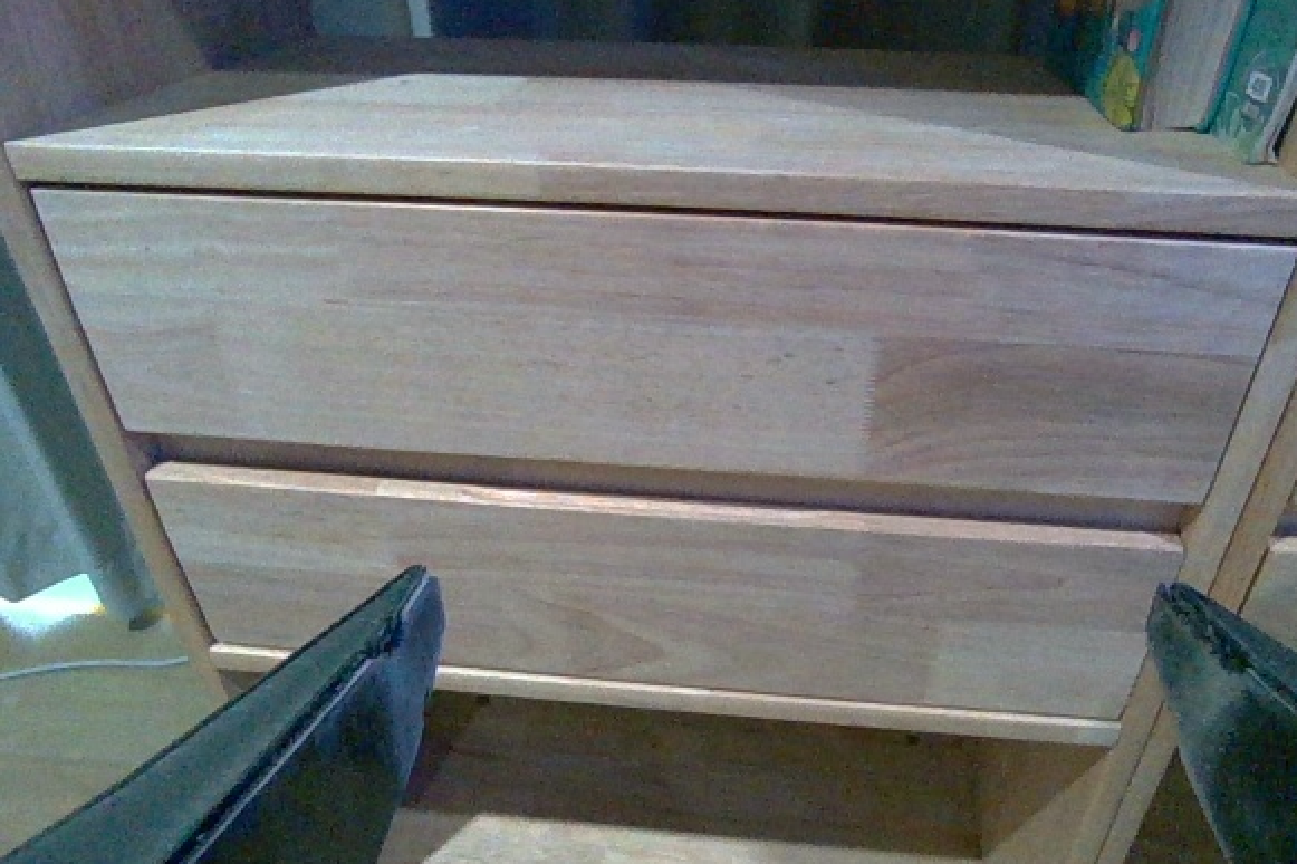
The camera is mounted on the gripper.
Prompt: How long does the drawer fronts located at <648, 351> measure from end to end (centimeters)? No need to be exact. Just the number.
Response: 54

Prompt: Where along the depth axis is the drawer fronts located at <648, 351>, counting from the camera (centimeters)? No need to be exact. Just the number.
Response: 41

